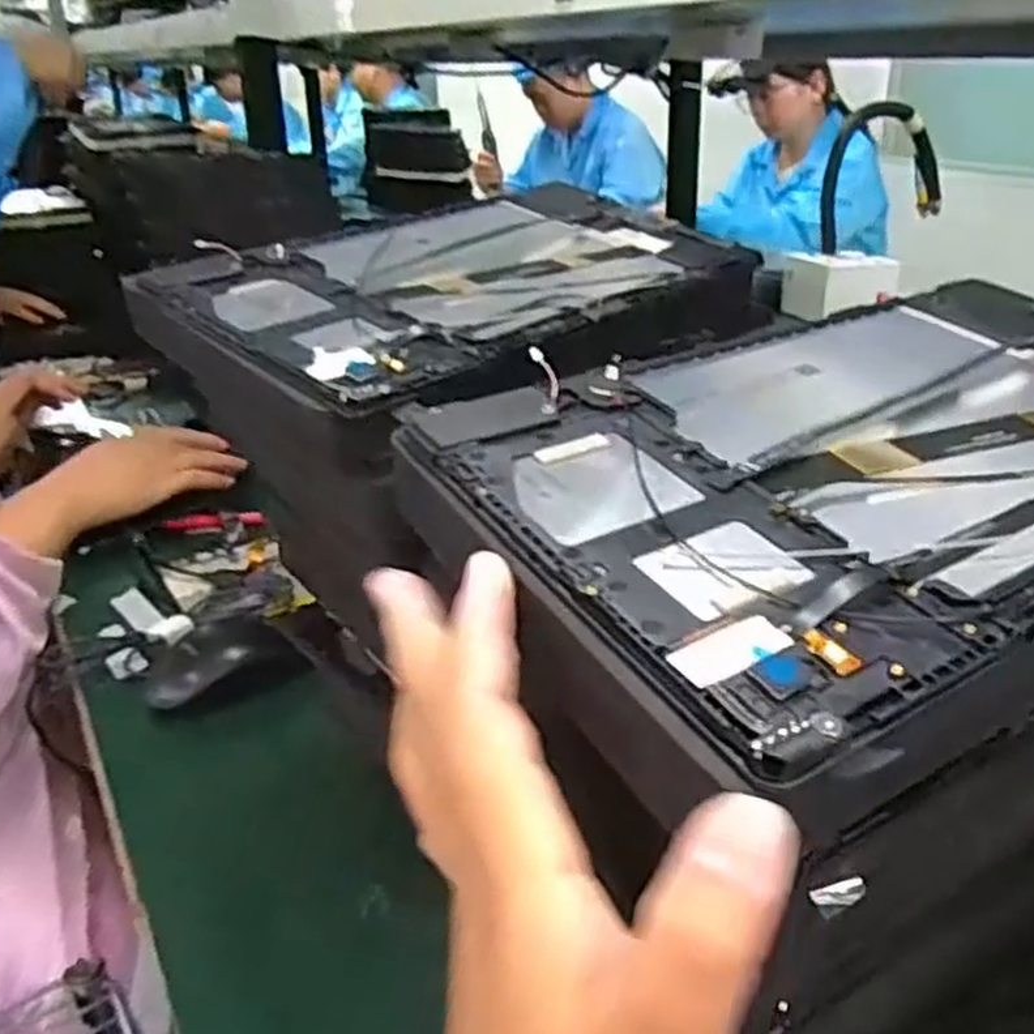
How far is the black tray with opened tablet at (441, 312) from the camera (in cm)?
41.8
